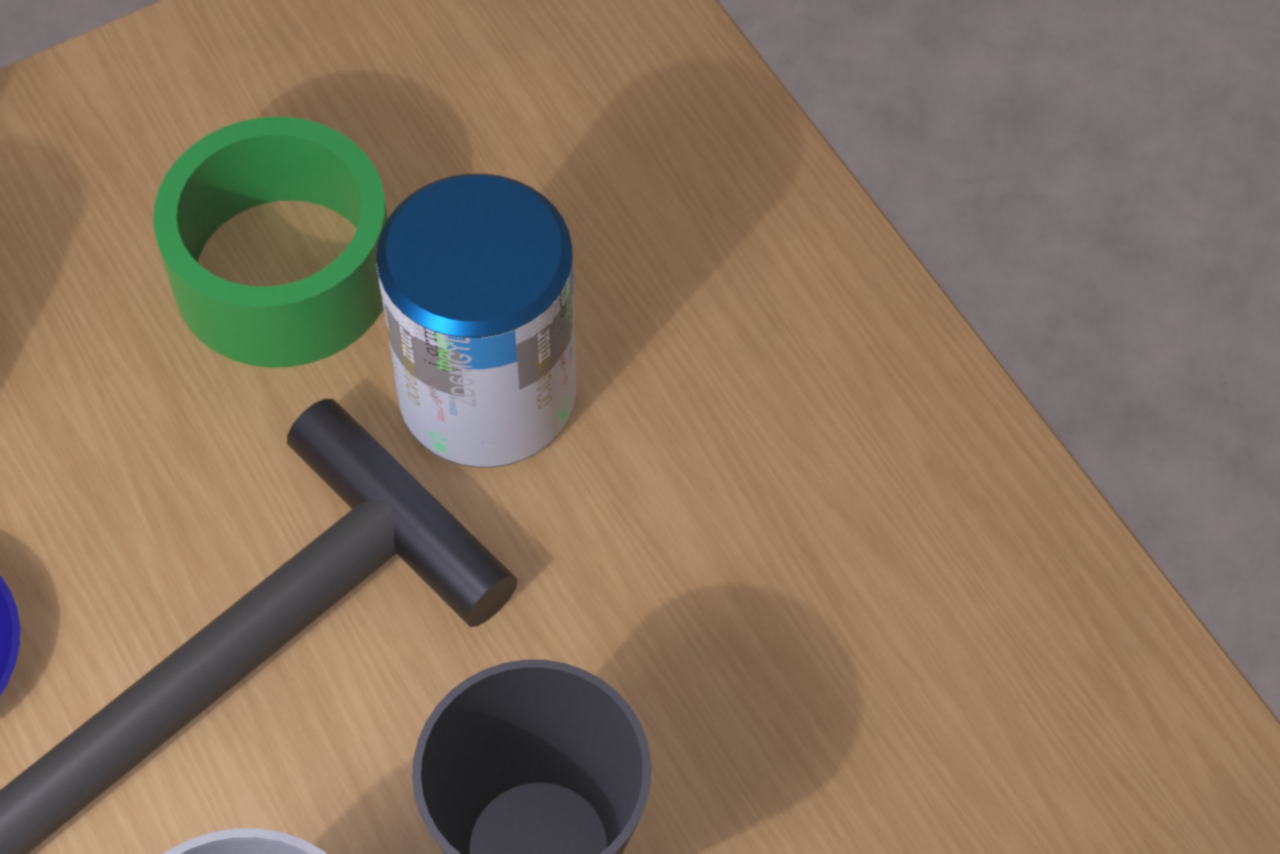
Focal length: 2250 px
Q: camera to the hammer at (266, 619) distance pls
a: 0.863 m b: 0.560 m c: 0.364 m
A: a
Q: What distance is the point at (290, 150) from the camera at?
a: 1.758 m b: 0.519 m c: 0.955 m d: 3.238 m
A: c
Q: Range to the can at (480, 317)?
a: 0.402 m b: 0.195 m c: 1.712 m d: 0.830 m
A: d
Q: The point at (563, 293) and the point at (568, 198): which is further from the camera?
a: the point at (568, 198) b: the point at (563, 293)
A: a
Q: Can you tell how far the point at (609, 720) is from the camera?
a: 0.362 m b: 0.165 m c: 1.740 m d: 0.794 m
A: d
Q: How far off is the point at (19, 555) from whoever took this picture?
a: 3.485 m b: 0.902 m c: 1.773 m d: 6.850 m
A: b
